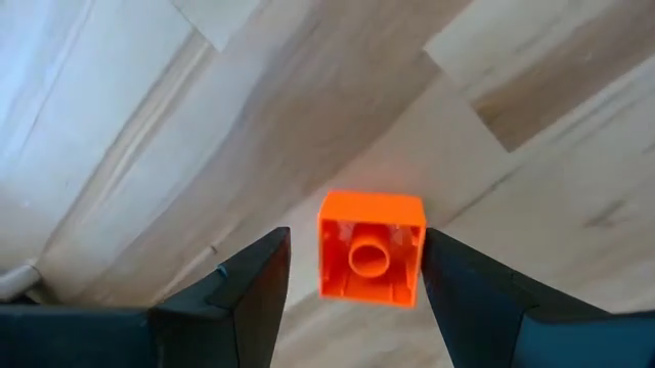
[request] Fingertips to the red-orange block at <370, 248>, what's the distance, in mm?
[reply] 4 mm
